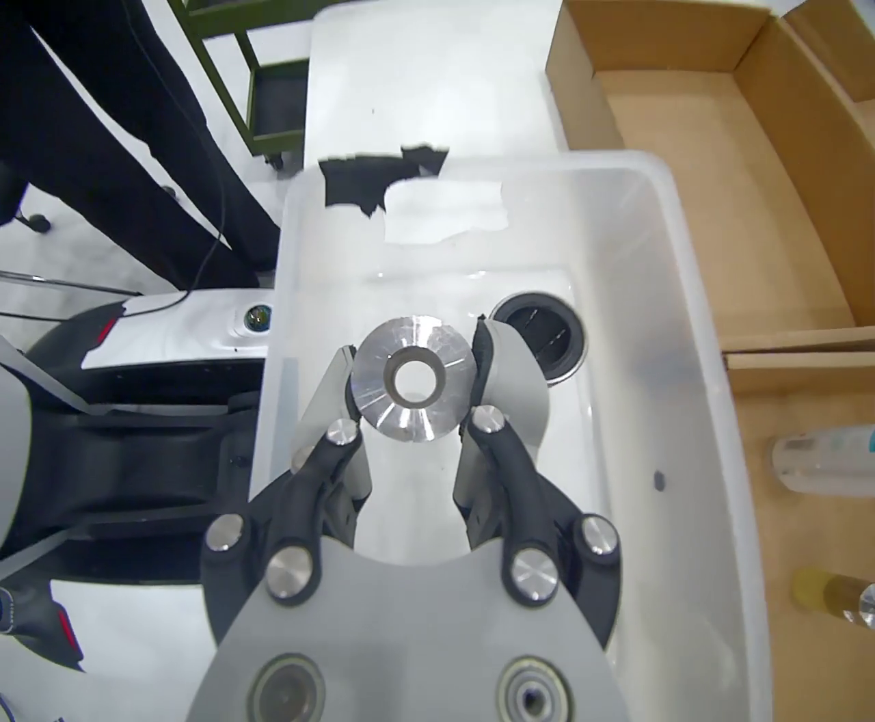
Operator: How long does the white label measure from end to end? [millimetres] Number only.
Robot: 71
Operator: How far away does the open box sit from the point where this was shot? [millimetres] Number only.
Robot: 268
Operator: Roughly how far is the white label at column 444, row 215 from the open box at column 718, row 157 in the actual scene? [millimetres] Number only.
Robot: 276
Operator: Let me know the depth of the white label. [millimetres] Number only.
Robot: 197
